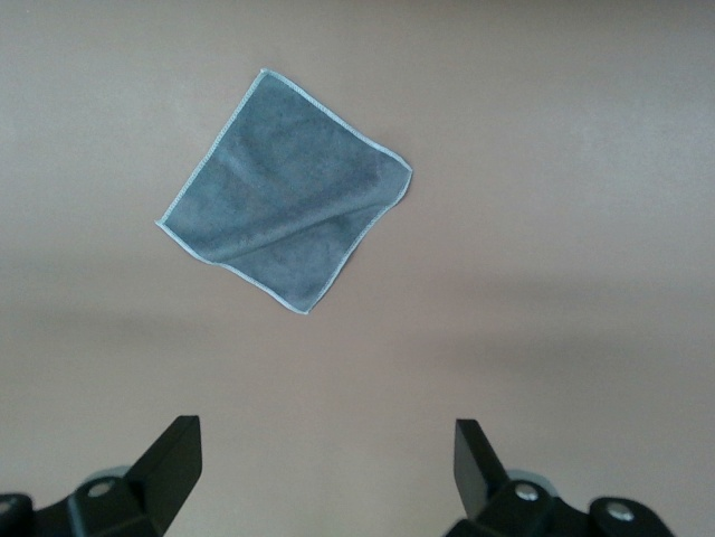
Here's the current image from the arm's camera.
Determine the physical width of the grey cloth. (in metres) 0.213 metres
